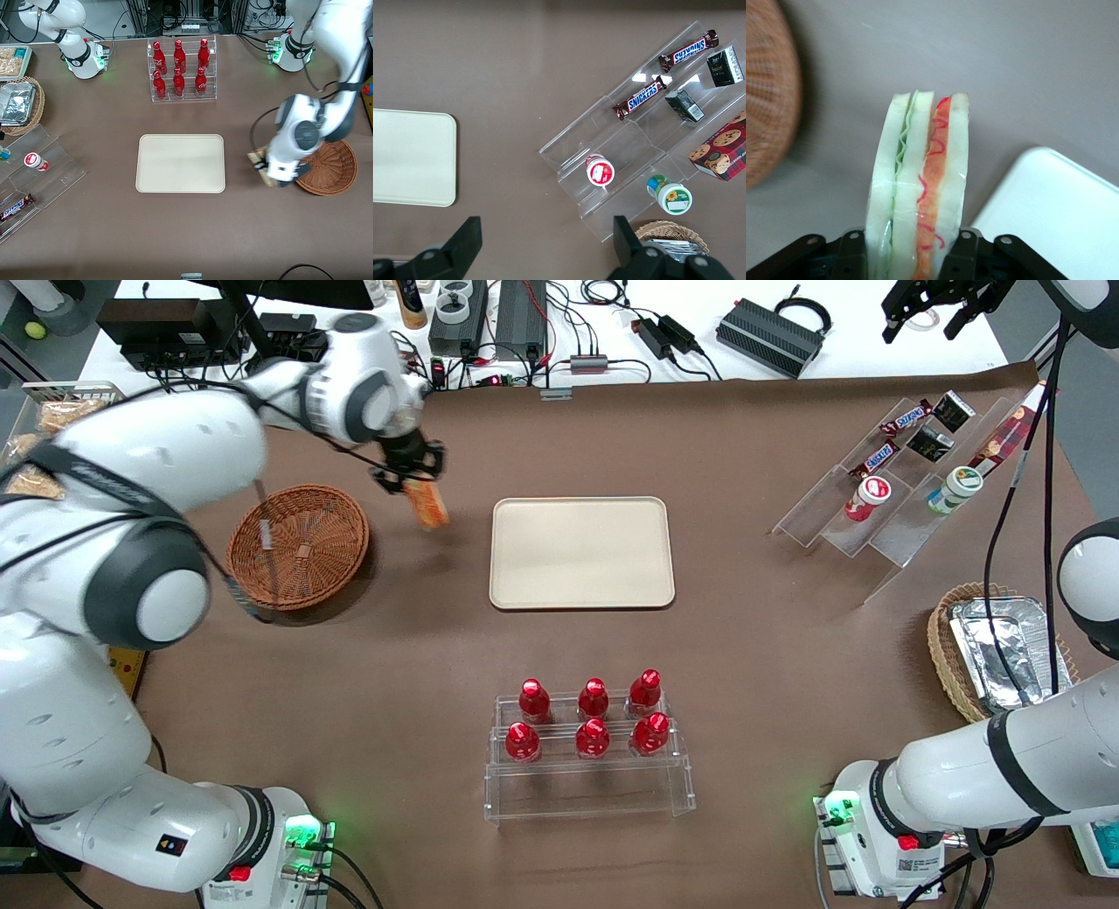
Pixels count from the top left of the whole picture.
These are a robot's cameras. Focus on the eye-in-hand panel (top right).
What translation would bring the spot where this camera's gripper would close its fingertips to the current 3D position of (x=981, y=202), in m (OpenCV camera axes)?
(0.079, 0.031, 0.154)

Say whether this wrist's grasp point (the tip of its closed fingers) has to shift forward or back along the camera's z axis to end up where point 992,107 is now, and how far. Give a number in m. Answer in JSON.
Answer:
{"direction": "forward", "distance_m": 0.120}

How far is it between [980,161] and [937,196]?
0.662 ft

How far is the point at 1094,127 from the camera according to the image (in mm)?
287

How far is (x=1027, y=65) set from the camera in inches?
10.63

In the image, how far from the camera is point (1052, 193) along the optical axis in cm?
30.9

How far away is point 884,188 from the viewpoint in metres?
0.116

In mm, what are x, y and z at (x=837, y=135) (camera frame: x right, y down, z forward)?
(-127, -10, 296)

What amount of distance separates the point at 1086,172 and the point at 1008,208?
112 mm

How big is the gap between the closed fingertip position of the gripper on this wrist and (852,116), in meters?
0.179

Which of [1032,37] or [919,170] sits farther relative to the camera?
[1032,37]

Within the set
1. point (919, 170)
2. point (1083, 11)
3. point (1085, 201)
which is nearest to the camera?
point (919, 170)

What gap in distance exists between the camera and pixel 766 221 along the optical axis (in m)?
0.332

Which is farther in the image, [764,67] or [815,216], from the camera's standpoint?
[815,216]

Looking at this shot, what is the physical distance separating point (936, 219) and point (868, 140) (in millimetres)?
214

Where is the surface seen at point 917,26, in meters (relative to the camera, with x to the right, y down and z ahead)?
(-0.019, -0.135, 0.262)

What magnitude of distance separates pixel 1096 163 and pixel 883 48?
312mm

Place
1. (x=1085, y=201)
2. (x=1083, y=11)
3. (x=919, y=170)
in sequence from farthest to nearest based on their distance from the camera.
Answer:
(x=1085, y=201) > (x=1083, y=11) > (x=919, y=170)

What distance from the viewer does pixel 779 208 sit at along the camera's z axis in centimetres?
32.6

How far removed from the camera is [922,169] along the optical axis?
11.7 cm

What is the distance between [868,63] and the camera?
0.894 feet

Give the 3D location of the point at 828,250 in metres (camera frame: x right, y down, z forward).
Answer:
(-0.052, 0.053, 0.110)

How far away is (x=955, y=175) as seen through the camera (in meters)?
0.115

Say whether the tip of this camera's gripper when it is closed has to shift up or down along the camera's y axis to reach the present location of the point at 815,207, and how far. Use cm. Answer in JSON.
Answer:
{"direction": "down", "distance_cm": 4.0}

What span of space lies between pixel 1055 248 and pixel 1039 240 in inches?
1.12

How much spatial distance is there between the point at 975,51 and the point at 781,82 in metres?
0.233

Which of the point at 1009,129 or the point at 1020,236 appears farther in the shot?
the point at 1020,236
